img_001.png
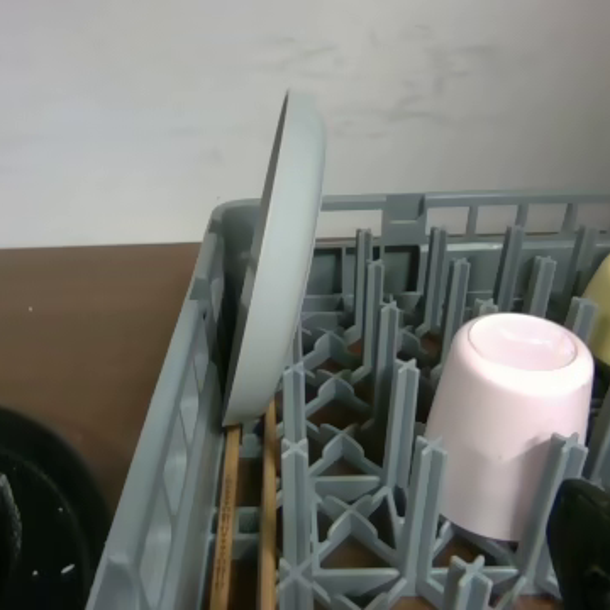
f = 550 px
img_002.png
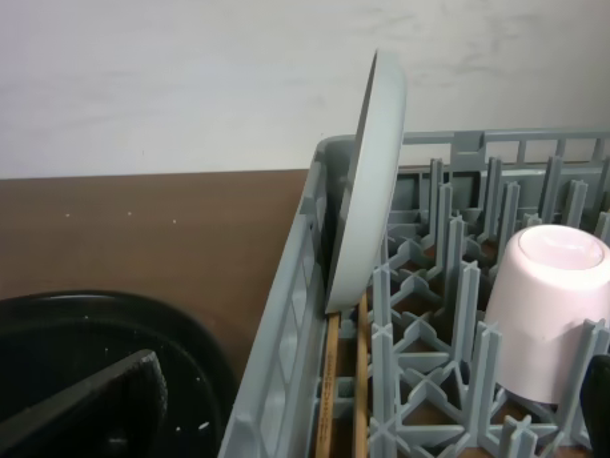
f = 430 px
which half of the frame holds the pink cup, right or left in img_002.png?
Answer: Right.
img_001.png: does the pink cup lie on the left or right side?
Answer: Right.
